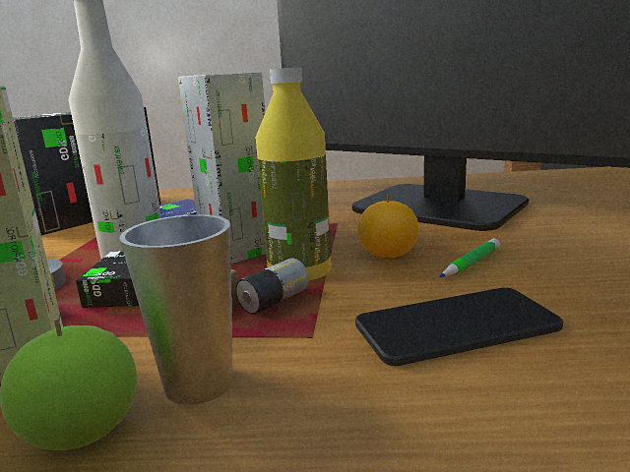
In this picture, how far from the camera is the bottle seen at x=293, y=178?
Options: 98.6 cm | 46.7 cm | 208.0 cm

46.7 cm

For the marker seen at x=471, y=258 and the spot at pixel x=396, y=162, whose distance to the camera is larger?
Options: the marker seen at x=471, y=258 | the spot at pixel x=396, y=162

the spot at pixel x=396, y=162

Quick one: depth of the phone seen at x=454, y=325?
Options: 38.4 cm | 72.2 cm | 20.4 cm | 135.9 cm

38.4 cm

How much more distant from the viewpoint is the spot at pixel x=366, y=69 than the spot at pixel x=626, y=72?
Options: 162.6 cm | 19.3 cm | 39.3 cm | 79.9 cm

19.3 cm

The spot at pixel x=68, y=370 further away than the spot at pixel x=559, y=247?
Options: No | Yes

No

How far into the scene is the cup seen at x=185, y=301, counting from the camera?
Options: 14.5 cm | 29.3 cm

29.3 cm

